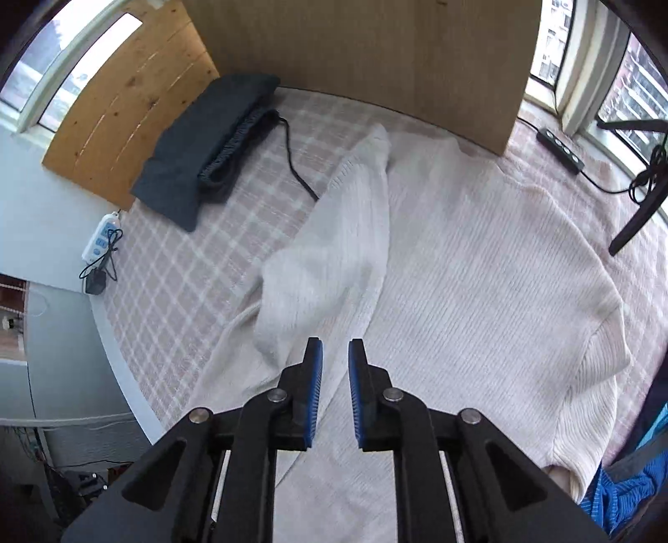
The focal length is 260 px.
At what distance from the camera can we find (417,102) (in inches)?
8.83

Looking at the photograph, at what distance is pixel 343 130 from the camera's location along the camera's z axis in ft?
0.82

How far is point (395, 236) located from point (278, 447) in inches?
7.20

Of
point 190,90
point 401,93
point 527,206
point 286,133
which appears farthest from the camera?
point 190,90

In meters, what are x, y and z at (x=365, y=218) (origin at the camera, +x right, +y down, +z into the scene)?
(0.027, -0.053, 0.221)

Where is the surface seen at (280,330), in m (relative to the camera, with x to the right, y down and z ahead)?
(-0.047, 0.044, 0.215)

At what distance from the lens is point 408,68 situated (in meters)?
0.19

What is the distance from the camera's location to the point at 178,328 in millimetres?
269

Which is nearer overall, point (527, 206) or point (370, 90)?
point (527, 206)

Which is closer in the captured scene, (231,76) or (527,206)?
(527,206)

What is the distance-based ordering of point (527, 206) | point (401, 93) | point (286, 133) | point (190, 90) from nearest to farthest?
point (527, 206) → point (401, 93) → point (286, 133) → point (190, 90)

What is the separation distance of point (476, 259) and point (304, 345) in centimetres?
16.1

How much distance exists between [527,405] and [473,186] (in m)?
0.19

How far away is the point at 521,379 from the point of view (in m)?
0.15

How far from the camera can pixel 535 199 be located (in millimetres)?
175

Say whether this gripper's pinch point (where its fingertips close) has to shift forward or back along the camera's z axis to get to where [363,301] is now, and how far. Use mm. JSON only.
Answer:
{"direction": "forward", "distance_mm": 78}

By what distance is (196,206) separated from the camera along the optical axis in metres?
0.27

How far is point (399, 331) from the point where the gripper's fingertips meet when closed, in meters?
0.08

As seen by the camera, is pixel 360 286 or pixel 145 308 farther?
pixel 145 308

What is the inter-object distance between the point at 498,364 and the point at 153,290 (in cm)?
41.3

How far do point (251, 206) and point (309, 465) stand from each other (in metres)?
0.27

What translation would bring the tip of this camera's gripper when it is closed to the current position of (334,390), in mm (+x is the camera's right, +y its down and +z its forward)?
(-2, 55, 69)

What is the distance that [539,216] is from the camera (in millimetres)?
172

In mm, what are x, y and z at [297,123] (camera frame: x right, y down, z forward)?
(-47, -193, 274)

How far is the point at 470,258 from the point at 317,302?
0.437 ft

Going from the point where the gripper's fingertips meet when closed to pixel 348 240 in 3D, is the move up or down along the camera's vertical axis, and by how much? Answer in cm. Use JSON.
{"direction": "up", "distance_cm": 7.0}

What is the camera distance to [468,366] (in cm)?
17.1
